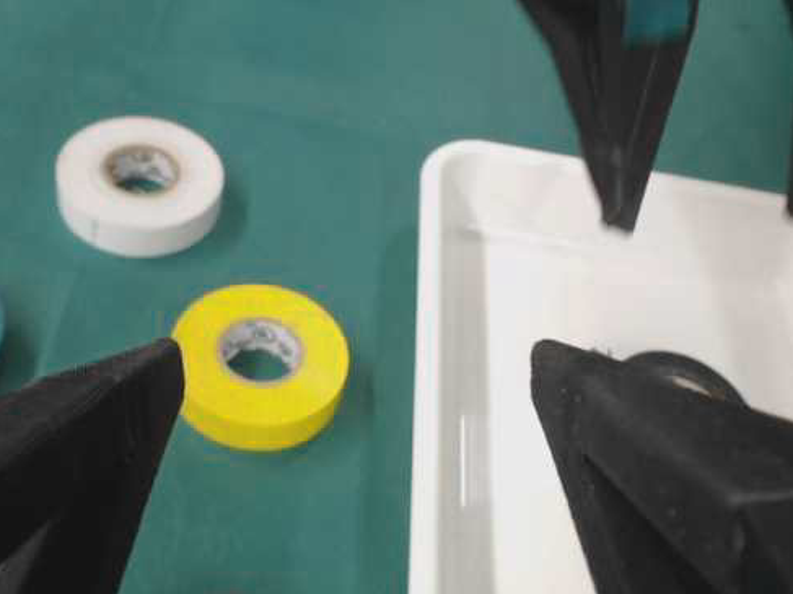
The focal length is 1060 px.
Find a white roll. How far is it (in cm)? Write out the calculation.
Pixel: (137, 179)
Edges: (57, 187), (222, 187)
Apparent size = 222 − 57 = 165 px
Actual size ≈ 7.2 cm
Distance = focal length × actual size / apparent size = 1060 × 7.2 / 165 = 46.3 cm
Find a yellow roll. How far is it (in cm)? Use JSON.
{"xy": [240, 412], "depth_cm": 41.7}
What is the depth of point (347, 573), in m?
0.402
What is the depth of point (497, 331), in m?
0.496
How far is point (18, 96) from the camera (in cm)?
52.9
